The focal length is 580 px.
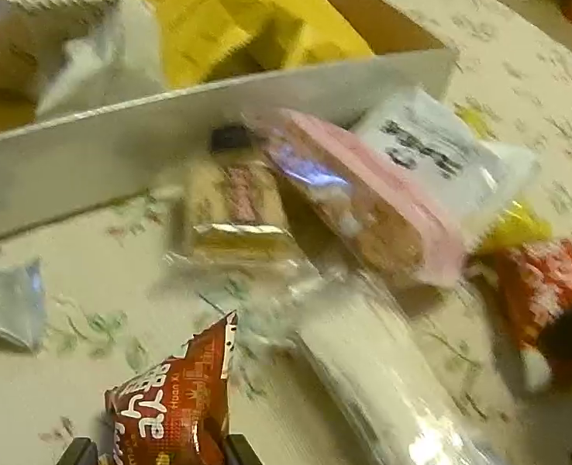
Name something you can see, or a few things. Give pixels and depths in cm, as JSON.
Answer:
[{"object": "red snack packet", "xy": [170, 443], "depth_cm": 12.8}, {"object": "open pink box", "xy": [163, 149], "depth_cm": 22.7}]

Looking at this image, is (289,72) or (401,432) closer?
(401,432)

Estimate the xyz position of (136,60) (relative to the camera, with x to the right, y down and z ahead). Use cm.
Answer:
(-5.8, -7.1, 22.4)

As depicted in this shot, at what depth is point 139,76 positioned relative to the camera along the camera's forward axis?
226mm

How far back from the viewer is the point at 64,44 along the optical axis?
0.23m

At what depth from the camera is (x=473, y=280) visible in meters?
0.23

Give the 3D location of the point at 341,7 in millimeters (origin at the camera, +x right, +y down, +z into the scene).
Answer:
(40, -142, 348)

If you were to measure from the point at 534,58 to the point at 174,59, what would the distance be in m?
0.30

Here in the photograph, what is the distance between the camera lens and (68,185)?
213mm

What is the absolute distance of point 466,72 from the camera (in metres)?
0.37

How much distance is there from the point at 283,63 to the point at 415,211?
12.2 centimetres

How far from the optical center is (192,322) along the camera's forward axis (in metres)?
0.20

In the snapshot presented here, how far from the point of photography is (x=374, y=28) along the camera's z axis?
32.9 centimetres

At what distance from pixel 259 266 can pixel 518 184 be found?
11.2 cm

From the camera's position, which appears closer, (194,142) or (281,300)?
(281,300)

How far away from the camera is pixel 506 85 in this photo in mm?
375

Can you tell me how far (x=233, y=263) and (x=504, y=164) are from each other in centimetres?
11.9
